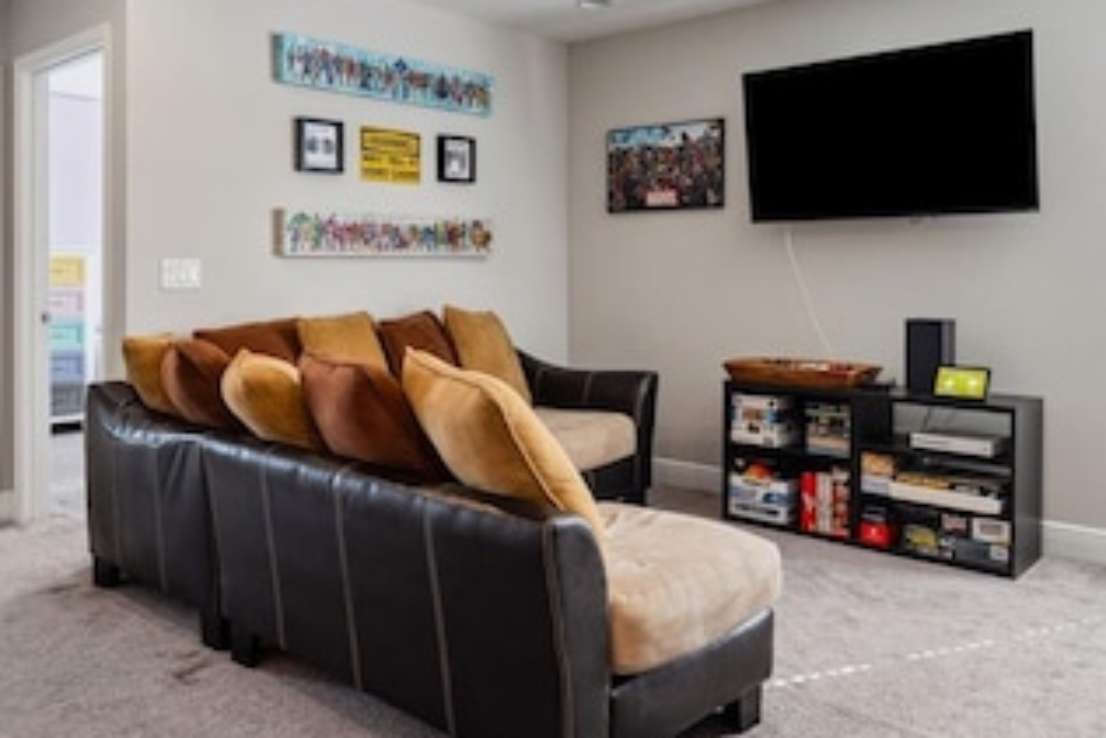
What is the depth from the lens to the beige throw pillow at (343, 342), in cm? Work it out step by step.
Opposite edges: (297, 331), (383, 348)
Physical span parallel to the image plane ≈ 38.1 cm
Span in pixels = √((383 − 297)² + (348 − 331)²) = 88 px
Focal length ≈ 980 px
Distance = focal length × physical span ÷ span in pixels = 980 × 38.1 ÷ 88 = 424.3 cm
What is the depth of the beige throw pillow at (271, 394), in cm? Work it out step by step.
Opposite edges: (238, 352), (318, 449)
Physical span parallel to the image plane ≈ 34.7 cm
Span in pixels = √((318 − 238)² + (449 − 352)²) = 126 px
Distance = focal length × physical span ÷ span in pixels = 980 × 34.7 ÷ 126 = 269.9 cm
